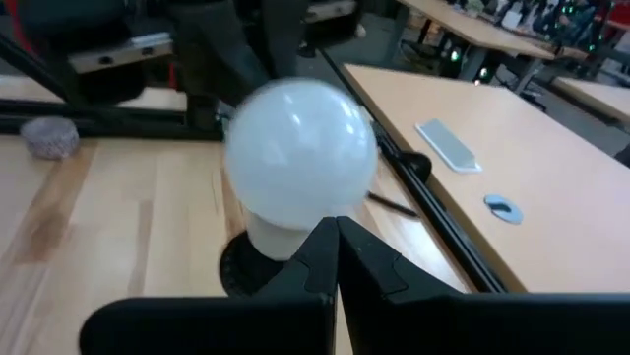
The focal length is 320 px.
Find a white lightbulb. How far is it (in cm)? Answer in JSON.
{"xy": [300, 156], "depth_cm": 10.6}
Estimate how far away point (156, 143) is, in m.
0.52
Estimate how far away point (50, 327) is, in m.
0.29
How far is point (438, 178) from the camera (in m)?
0.63
